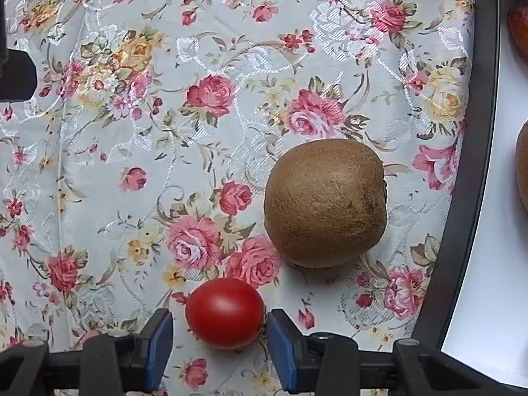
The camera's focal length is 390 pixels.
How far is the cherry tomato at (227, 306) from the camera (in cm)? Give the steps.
True span ≈ 3.3 cm
Endpoints: (208, 345), (241, 280)
Span in pixels = sqrt((241 - 208)^2 + (345 - 280)^2) = 73 px
Distance = focal length * true span / span in pixels = 390 * 3.3 / 73 = 17.6 cm
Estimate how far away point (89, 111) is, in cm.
21.4
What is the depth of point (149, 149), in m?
0.205
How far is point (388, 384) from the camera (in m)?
0.084
